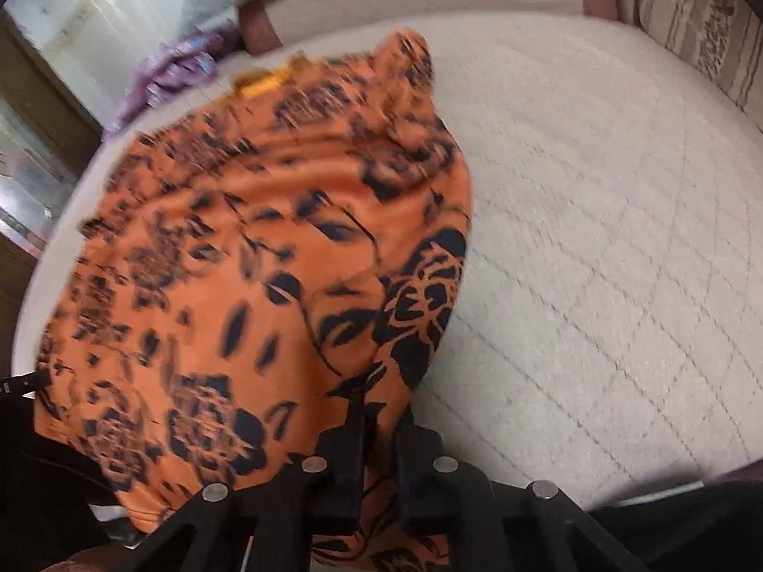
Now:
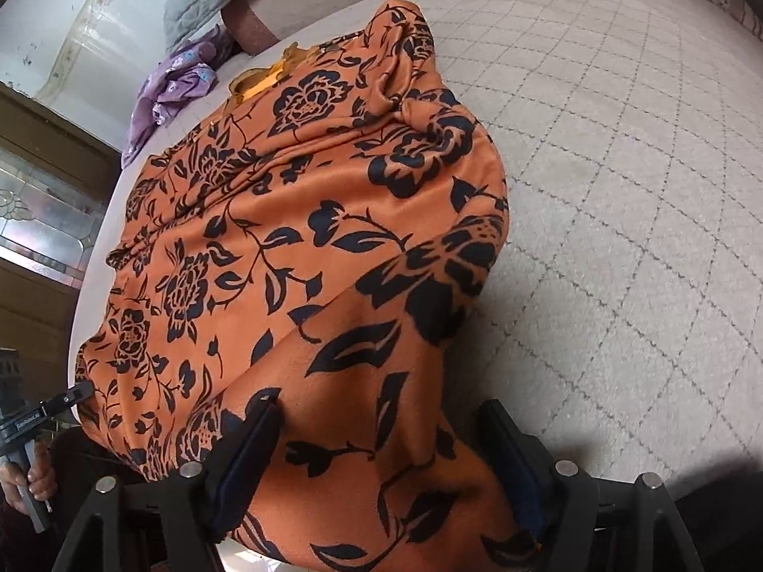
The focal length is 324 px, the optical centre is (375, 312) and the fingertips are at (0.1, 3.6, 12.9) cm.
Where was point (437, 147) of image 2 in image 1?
[422, 163]
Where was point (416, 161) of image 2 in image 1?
[401, 169]
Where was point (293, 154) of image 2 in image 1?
[287, 152]
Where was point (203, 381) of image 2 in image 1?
[169, 350]
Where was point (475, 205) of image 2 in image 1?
[448, 219]
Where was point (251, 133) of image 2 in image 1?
[249, 127]
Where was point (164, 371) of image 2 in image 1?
[125, 339]
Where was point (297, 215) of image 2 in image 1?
[284, 198]
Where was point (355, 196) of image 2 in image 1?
[341, 189]
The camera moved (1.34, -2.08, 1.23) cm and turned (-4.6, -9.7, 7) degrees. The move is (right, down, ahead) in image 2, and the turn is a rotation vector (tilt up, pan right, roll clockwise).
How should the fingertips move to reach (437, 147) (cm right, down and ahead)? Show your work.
Same point in image 1: (422, 163)
Lens distortion: large, but it has little effect on this depth
Without the rotation = (422, 163) rotated by (4.6, 9.7, -7) degrees = (461, 115)
Shift in y = 115 - 147 = -32 px
Pixels from centre = 115 - 312 = -197 px
Depth = (focal length × move down - pixels from centre × move ahead) / shift = (324 × (-2.08) - (-197) × 1.23) / (-32) = (-673.92 - (-242.31)) / (-32) = -431.61 / (-32) = 13.5 cm
Right of the camera ≈ 2.9 cm
Down from the camera ≈ -7.7 cm
Offset = (right, down, depth) - fingertips = (2.9, -7.7, 13.5) - (0.1, 3.6, 12.9) = (2.8, -11.3, 0.6) cm
Would closing now pinch that exact spot? no
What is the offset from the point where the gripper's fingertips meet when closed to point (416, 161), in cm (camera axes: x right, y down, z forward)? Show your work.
Same point in image 1: (401, 169)
Lens distortion: small
Without the rotation = (401, 169) rotated by (4.6, 9.7, -7) degrees = (439, 127)
Shift in y = 127 - 161 = -34 px
Pixels from centre = 127 - 312 = -185 px
Depth = (focal length × move down - pixels from centre × move ahead) / shift = (324 × (-2.08) - (-185) × 1.23) / (-34) = (-673.92 - (-227.55)) / (-34) = -446.37 / (-34) = 13.1 cm
Right of the camera ≈ 1.8 cm
Down from the camera ≈ -6.7 cm
Offset = (right, down, depth) - fingertips = (1.8, -6.7, 13.1) - (0.1, 3.6, 12.9) = (1.7, -10.3, 0.2) cm
Would closing now pinch that exact spot? no
